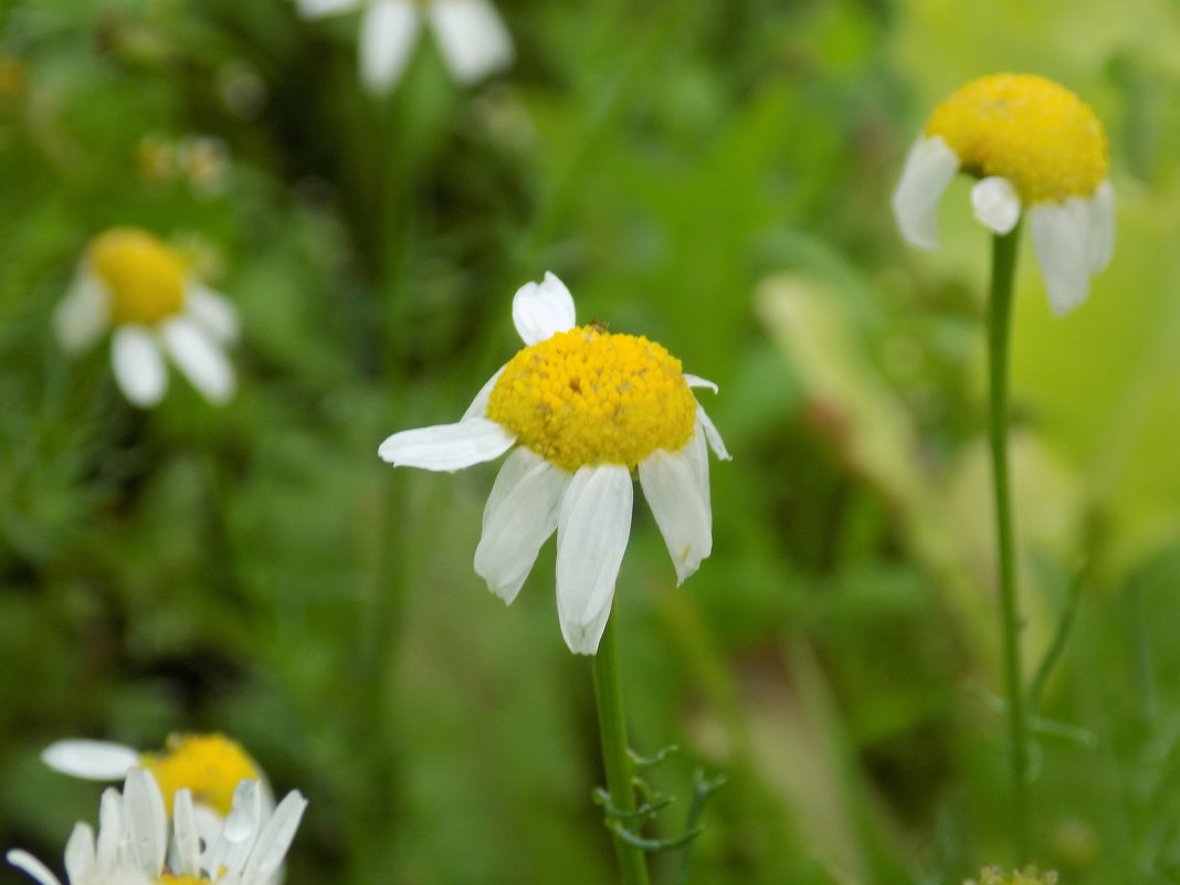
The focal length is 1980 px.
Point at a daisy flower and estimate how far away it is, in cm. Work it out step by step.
Location: (579, 457)
Edges: (551, 274), (597, 649)
Size in the image = sqrt((597 - 551)**2 + (649 - 274)**2) = 378 px
Real size ~ 1.7 cm
Distance from the camera = focal length * real size / size in the image = 1980 * 1.7 / 378 = 8.9 cm
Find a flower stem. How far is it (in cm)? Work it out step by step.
Location: (1007, 520)
Edges: (997, 238), (1021, 861)
Size in the image = sqrt((1021 - 997)**2 + (861 - 238)**2) = 623 px
Real size ~ 3.2 cm
Distance from the camera = focal length * real size / size in the image = 1980 * 3.2 / 623 = 10.2 cm
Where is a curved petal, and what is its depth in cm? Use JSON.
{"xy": [590, 551], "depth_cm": 8.5}
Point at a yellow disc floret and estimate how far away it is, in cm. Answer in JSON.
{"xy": [593, 399], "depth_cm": 8.7}
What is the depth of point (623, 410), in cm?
8.7
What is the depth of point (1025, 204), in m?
0.101
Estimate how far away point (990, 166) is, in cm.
10.1
